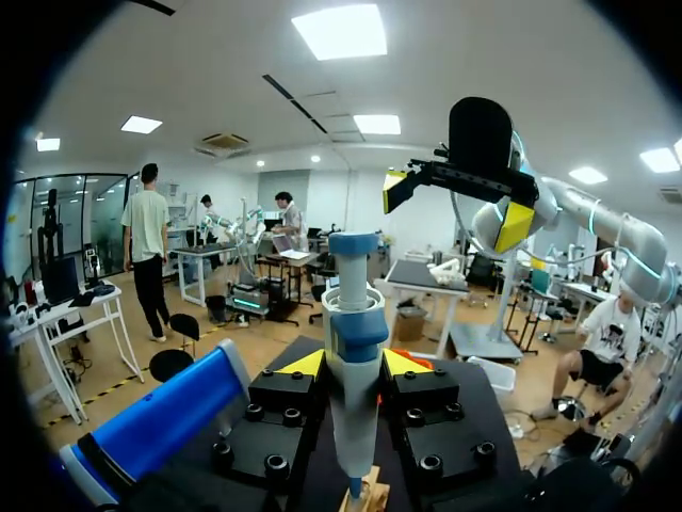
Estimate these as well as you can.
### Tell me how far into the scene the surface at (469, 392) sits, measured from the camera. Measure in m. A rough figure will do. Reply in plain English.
The surface at (469, 392) is at a depth of 0.52 m.

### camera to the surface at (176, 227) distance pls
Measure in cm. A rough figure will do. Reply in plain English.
The camera sees the surface at (176, 227) at a depth of 355 cm.

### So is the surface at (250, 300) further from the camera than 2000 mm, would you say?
Yep.

